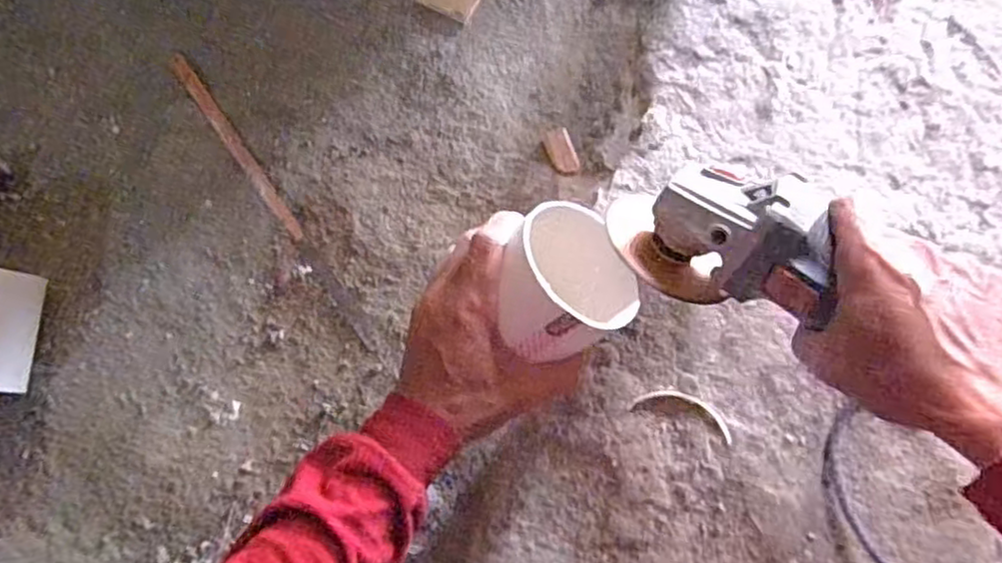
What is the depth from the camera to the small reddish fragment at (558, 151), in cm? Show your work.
Edges: (550, 129), (570, 176)
True span parallel to the image plane: about 4.1 cm
Apparent span = sqrt((570 - 550)^2 + (176 - 129)^2) = 51 px
Focal length: about 660 px
Distance from the camera = focal length * true span / apparent span = 660 * 4.1 / 51 = 53.1 cm
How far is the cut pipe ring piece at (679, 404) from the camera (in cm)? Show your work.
Edges: (631, 401), (732, 437)
True span parallel to the image plane: about 7.4 cm
Apparent span = sqrt((732 - 631)^2 + (437 - 401)^2) = 107 px
Distance from the camera = focal length * true span / apparent span = 660 * 7.4 / 107 = 45.6 cm
